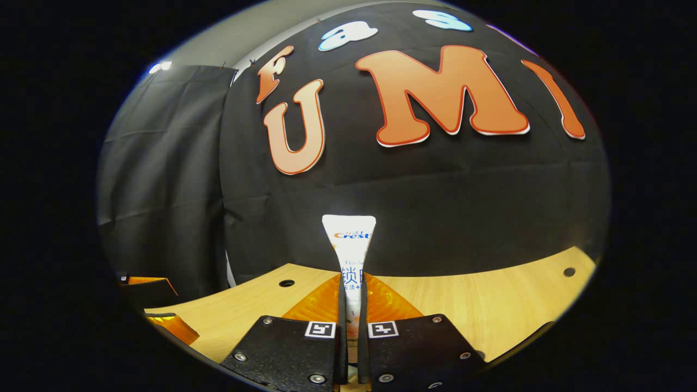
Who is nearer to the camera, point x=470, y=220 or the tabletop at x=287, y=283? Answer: point x=470, y=220
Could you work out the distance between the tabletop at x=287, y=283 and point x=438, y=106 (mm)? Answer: approximately 696 mm
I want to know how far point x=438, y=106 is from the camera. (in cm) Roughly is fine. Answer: approximately 27 cm
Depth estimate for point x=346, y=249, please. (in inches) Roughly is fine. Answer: approximately 6 in
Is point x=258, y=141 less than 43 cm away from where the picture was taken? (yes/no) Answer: no
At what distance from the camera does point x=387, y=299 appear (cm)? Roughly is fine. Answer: approximately 9 cm
